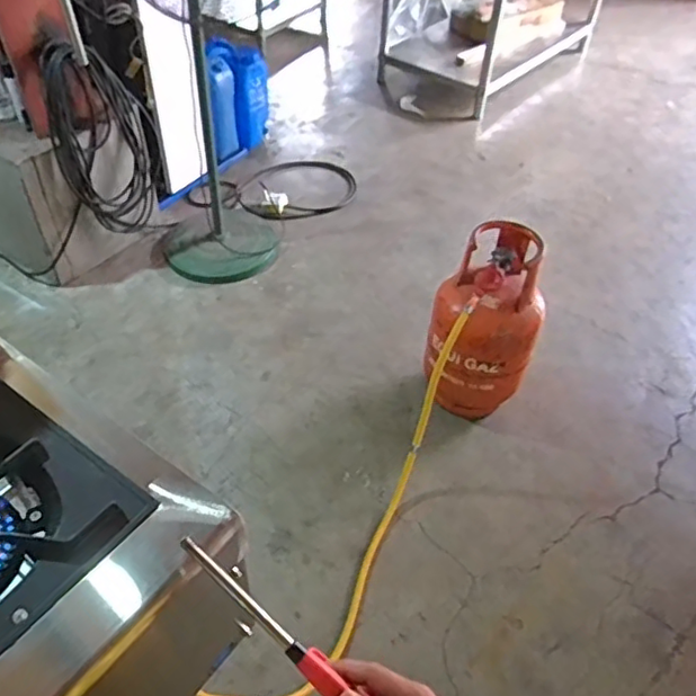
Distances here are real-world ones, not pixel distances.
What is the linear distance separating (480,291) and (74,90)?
1.425 metres

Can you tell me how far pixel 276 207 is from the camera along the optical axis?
260.0 cm

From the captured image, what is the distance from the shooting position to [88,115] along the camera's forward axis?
211.6cm

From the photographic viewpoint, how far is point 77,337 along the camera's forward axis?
83.43 inches

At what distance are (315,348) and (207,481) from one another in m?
0.596

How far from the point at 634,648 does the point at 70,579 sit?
54.65 inches

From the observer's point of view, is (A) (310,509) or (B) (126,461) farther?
(A) (310,509)

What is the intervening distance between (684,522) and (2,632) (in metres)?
1.717

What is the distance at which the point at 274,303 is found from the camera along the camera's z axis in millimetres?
2300

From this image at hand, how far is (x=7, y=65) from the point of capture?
2057mm

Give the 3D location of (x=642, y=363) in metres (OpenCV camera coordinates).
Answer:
(0.914, 0.052, 2.115)

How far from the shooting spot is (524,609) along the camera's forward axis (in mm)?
1560

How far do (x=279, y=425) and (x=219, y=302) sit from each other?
59.9cm

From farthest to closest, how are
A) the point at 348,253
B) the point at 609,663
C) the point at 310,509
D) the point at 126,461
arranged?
the point at 348,253
the point at 310,509
the point at 609,663
the point at 126,461

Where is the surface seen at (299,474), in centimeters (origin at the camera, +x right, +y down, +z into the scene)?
(-13.8, 35.5, 179.3)

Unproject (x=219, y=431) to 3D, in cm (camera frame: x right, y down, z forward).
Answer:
(-38.2, 24.9, 188.3)

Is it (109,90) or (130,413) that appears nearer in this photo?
(130,413)

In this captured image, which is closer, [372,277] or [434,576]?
[434,576]

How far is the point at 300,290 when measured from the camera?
2365 mm

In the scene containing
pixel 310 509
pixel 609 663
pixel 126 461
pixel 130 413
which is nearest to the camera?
pixel 126 461

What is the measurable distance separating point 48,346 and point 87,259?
36.2 cm

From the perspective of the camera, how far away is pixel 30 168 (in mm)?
2009

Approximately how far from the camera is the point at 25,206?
2.089 m
